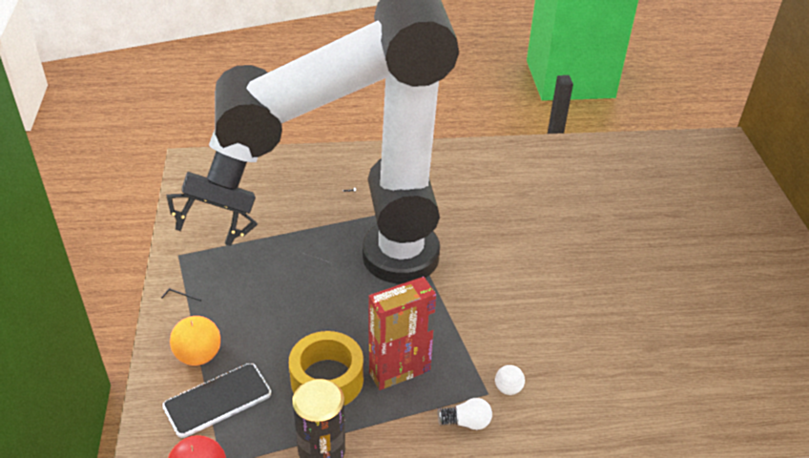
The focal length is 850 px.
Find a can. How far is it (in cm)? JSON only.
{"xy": [320, 420], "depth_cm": 108.2}
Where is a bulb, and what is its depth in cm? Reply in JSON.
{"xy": [466, 414], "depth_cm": 119.6}
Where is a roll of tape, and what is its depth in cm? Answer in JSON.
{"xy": [328, 350], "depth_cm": 128.9}
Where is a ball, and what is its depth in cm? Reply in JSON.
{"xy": [509, 380], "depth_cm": 123.8}
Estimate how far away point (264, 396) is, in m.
1.241
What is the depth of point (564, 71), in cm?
309.3
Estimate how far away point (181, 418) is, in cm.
120.9
